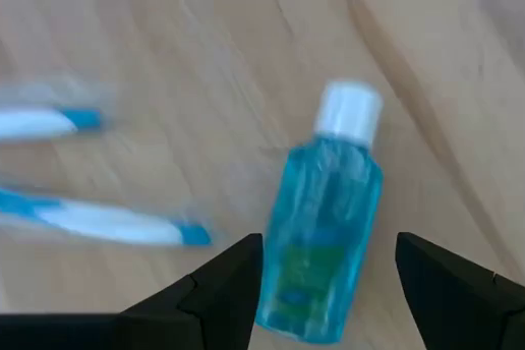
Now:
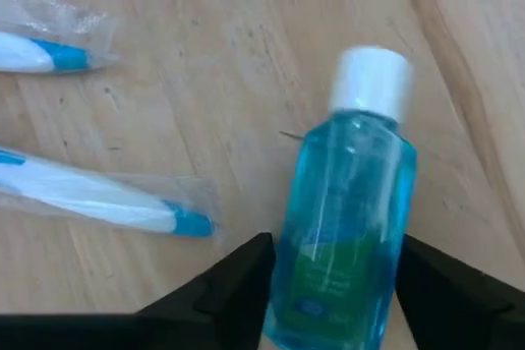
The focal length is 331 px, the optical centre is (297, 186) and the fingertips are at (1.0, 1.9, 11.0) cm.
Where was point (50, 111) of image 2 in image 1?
[78, 162]
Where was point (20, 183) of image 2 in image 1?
[62, 221]
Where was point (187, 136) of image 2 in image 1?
[183, 164]
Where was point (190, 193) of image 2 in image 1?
[189, 211]
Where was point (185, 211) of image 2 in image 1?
[186, 226]
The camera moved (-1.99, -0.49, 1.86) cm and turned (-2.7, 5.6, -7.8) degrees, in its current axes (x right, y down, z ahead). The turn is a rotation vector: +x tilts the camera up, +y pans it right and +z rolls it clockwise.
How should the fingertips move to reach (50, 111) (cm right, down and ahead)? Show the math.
In image 1: (78, 162)
Lens distortion: small
Corrected for the turn = (78, 162) rotated by (2.7, -5.6, 7.8) degrees = (33, 110)
Disparity in x = 33 − 50 = -17 px
Pixels from centre = 33 − 297 = -264 px
Depth = (focal length × move right − pixels from centre × move ahead) ÷ disparity = (331 × (-1.99) − (-264) × 1.86) ÷ (-17) = (-658.69 − (-491.04)) ÷ (-17) = -167.65 ÷ (-17) = 9.9 cm
Right of the camera = (x − centre x) × depth ÷ focal length = (50 − 297) × 9.9 ÷ 331 = -7.4 cm
Down from the camera = (y − centre y) × depth ÷ focal length = (111 − 186) × 9.9 ÷ 331 = -2.2 cm
Offset = (right, down, depth) − fingertips = (-7.4, -2.2, 9.9) − (1.0, 1.9, 11.0) = (-8.4, -4.1, -1.1) cm
Between the fingers? no
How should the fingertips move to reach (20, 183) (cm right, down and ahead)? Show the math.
In image 1: (62, 221)
Lens distortion: small
Corrected for the turn = (62, 221) rotated by (2.7, -5.6, 7.8) degrees = (8, 171)
Disparity in x = 8 − 20 = -12 px
Pixels from centre = 8 − 297 = -289 px
Depth = (focal length × move right − pixels from centre × move ahead) ÷ disparity = (331 × (-1.99) − (-289) × 1.86) ÷ (-12) = (-658.69 − (-537.54)) ÷ (-12) = -121.15 ÷ (-12) = 10.1 cm
Right of the camera = (x − centre x) × depth ÷ focal length = (20 − 297) × 10.1 ÷ 331 = -8.5 cm
Down from the camera = (y − centre y) × depth ÷ focal length = (183 − 186) × 10.1 ÷ 331 = -0.1 cm
Offset = (right, down, depth) − fingertips = (-8.5, -0.1, 10.1) − (1.0, 1.9, 11.0) = (-9.5, -2.0, -0.9) cm
Between the fingers? no
